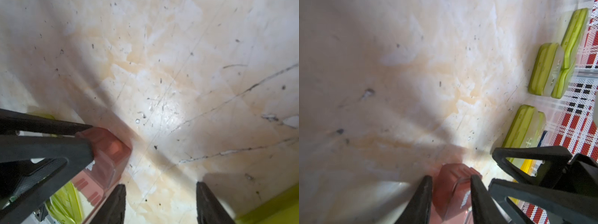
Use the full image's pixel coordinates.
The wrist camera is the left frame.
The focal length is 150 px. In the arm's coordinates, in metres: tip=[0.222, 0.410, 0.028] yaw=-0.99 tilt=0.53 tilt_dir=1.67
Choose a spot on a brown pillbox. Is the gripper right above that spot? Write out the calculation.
Brown pillbox: pixel (110, 155)
Where the gripper would land: (170, 179)
Offset right in the image ≈ -0.038 m
Offset up in the image ≈ 0.018 m
Image right, in the arm's axes = (cos(yaw), sin(yaw)) = (cos(-0.99), sin(-0.99)) = (0.549, -0.836)
Image up, in the arm's axes = (-sin(yaw), cos(yaw)) = (0.836, 0.549)
Move = offset right × image right + offset up × image up = -0.038 × (0.549, -0.836) + 0.018 × (0.836, 0.549) = (-0.006, 0.042) m
New position = tip + move = (0.222, 0.410) + (-0.006, 0.042) = (0.216, 0.452) m
Distance to move = √((-0.006)² + 0.042²) = 0.042 m
Lined up (within 0.02 m)? 0.042 ≥ 0.02, so no
